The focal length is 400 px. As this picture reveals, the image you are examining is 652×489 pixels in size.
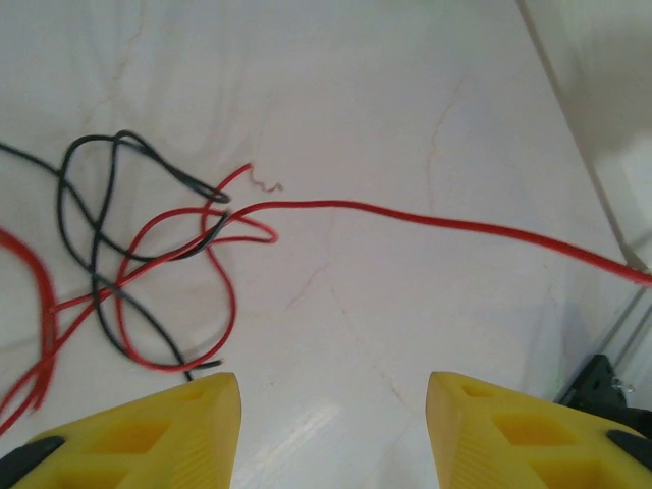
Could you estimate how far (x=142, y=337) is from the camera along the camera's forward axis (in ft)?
0.713

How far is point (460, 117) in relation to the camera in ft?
1.338

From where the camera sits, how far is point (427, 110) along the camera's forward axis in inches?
15.03

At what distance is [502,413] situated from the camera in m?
0.071

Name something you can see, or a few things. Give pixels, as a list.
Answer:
- red wire (459,222)
- cables (144,256)

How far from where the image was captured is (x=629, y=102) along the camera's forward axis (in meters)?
0.523

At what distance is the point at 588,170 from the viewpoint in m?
0.590

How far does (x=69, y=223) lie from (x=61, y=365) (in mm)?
72

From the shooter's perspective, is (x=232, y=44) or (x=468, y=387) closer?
(x=468, y=387)

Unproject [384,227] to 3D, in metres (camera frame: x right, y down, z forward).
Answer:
(0.047, -0.013, 0.325)

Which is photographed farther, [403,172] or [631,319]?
[631,319]

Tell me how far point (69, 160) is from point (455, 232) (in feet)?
0.994

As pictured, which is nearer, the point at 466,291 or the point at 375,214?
the point at 375,214

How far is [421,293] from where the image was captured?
1.090ft

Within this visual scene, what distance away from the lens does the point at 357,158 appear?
324 millimetres

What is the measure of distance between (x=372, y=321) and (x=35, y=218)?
219 millimetres

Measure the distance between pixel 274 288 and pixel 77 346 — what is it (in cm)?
11.4

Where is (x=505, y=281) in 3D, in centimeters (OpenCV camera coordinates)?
(17.7, 3.7, 39.5)
